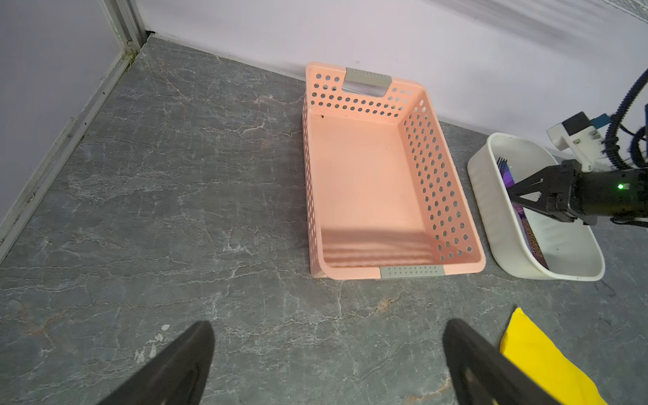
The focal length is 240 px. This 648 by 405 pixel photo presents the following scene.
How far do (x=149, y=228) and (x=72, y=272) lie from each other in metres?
0.076

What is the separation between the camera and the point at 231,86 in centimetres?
40.3

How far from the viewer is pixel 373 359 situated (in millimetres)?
289

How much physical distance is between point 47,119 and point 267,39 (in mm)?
335

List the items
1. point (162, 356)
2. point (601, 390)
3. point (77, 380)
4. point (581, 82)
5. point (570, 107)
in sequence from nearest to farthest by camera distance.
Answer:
point (162, 356)
point (77, 380)
point (601, 390)
point (581, 82)
point (570, 107)

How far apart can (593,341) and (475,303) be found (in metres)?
0.224

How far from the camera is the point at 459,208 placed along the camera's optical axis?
1.062ft

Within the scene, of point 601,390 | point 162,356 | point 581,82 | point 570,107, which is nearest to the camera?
point 162,356

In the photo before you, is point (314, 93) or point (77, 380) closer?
point (77, 380)

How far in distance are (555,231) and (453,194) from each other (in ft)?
0.846

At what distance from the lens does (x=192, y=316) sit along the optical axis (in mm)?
260

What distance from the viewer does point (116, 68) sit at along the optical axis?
15.74 inches

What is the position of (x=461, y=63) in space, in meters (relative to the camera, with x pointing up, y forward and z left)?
(0.246, 0.445, -0.260)

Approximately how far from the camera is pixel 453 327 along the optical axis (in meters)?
0.090

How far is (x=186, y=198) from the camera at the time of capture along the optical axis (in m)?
0.309

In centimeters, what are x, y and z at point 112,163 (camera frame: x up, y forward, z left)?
(4.7, 30.3, 27.1)

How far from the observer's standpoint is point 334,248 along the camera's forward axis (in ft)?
1.084

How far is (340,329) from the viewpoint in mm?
294

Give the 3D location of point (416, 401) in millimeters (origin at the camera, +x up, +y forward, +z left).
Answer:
(-221, 283, -110)

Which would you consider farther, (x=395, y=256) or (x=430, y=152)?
(x=430, y=152)

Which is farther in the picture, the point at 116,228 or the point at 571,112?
the point at 571,112

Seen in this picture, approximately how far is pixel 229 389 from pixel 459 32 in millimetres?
582

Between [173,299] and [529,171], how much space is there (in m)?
0.651
